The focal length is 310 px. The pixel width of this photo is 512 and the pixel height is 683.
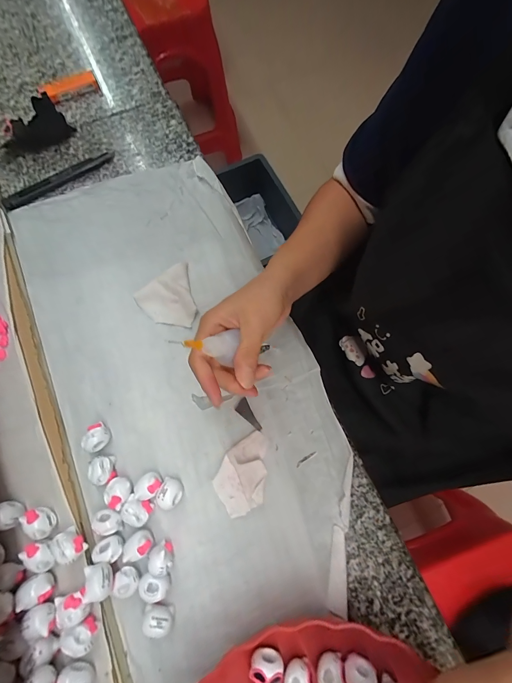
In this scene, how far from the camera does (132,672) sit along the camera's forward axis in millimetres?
256

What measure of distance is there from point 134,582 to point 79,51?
698mm

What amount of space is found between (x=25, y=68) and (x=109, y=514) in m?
0.619

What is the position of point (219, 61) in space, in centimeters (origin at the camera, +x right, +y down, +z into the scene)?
(-13.5, -102.8, 113.1)

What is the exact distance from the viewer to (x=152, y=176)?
1.265 ft

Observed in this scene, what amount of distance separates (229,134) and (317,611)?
64.66 inches

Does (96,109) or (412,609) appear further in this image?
(96,109)

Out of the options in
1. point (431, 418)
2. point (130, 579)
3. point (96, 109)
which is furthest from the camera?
point (96, 109)

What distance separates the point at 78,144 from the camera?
408 millimetres

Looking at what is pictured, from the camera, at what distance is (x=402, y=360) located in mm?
278

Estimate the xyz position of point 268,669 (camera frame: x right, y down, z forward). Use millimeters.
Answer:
(10, 258, 243)

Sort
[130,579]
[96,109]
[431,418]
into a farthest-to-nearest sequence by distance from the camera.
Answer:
[96,109], [431,418], [130,579]

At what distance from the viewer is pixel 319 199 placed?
0.362 metres

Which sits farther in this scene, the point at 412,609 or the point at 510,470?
the point at 510,470

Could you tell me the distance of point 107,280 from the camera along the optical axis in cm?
35.1

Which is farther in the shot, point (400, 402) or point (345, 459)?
point (400, 402)

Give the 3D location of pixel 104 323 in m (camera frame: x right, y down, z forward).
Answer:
(-0.166, -0.019, 0.336)

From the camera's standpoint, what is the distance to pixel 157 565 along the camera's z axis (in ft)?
0.848

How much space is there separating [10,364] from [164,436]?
0.174 metres

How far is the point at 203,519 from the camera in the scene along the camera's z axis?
28.7cm

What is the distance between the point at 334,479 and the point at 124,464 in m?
0.205

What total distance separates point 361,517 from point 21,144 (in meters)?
0.594

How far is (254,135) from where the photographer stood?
5.043 feet
